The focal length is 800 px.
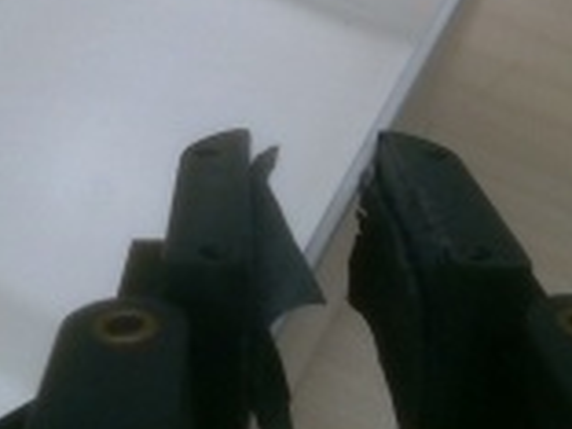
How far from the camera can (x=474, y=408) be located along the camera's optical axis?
0.260 feet

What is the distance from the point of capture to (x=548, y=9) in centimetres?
30.4

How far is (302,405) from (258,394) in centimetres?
16.6

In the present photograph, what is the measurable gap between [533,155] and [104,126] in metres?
0.15

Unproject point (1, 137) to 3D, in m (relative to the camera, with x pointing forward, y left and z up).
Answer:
(0.272, 0.099, 0.027)

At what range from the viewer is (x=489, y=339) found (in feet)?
0.25

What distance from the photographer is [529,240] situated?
26.6 cm

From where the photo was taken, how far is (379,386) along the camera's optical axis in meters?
0.25

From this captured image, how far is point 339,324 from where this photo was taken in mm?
252

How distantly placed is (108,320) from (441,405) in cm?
3.3

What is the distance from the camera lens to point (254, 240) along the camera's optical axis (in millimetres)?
84

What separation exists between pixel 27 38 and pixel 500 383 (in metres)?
0.25

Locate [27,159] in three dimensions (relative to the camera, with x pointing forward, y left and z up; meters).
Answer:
(0.269, 0.089, 0.019)

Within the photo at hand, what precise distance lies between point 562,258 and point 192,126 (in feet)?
0.43

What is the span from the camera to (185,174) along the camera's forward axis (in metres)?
0.09

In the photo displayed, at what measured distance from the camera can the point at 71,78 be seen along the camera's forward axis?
28.2cm

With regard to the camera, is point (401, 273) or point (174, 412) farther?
point (401, 273)

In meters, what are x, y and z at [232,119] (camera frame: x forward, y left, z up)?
(0.278, 0.019, 0.034)

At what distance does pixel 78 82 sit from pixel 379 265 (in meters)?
0.21
